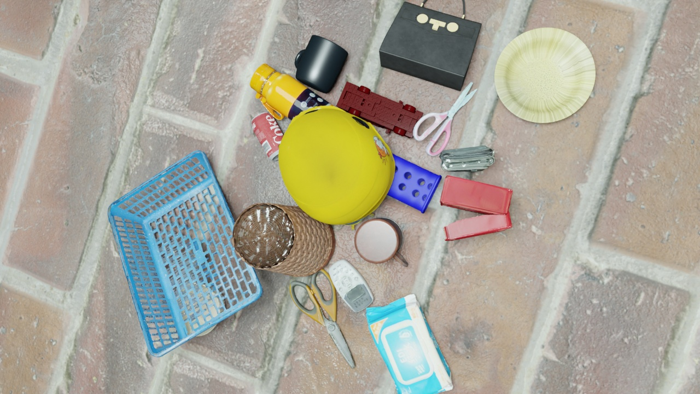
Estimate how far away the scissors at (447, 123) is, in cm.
100.9
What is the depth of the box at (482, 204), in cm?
95.6
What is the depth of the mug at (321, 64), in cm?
106.0
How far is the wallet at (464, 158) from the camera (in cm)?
97.0
